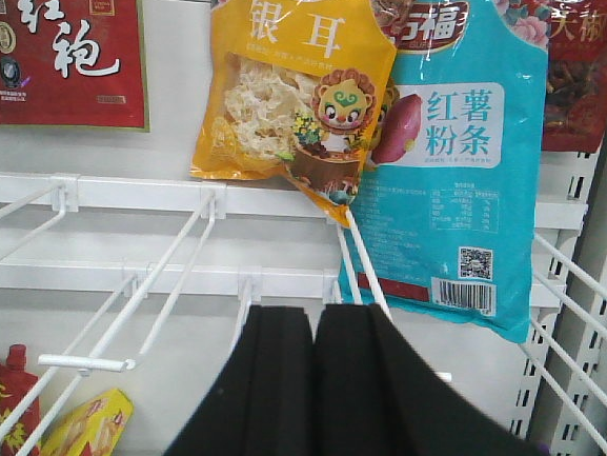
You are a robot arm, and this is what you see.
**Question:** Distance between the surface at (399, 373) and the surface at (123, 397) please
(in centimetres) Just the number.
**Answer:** 63.6

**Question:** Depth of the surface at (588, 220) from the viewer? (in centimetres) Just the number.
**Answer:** 64.5

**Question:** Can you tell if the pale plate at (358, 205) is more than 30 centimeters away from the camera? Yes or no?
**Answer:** not in view

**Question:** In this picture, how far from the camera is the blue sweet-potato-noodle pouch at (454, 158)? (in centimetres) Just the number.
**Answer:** 44.3

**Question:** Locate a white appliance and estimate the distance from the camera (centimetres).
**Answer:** not in frame

